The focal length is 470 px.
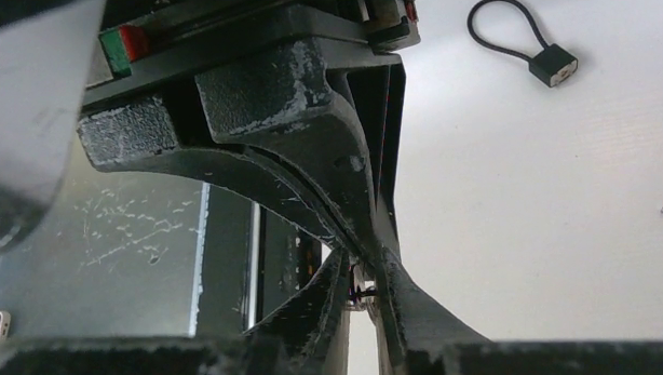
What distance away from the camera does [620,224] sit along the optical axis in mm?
368

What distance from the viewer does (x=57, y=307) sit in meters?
0.59

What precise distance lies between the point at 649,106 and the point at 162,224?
1.737 feet

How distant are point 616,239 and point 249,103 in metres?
0.38

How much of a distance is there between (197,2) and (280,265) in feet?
1.38

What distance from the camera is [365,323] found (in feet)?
1.40

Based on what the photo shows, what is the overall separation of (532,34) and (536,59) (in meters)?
0.05

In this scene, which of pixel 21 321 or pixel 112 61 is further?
pixel 21 321

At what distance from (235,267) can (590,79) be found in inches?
15.84

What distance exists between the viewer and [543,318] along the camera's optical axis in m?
0.36

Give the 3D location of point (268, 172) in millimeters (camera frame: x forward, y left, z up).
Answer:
(118, 16, 4)

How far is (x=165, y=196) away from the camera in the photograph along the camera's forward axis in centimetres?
58.8

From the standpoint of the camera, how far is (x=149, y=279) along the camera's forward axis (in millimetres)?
546

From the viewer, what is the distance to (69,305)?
582 millimetres

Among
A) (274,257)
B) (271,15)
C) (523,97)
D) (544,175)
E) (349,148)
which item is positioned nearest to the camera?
(271,15)

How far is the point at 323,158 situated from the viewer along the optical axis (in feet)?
0.37

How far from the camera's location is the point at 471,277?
0.40 metres

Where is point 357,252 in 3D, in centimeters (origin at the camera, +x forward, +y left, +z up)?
(14.9, -0.9, -2.1)

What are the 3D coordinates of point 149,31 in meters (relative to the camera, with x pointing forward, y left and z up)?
(0.085, 0.032, 0.027)

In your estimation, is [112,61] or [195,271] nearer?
[112,61]

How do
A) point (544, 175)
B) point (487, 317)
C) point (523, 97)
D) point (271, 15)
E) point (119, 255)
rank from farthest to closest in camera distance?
point (119, 255) > point (523, 97) > point (544, 175) > point (487, 317) > point (271, 15)

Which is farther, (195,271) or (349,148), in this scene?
(195,271)

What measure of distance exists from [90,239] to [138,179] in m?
0.10
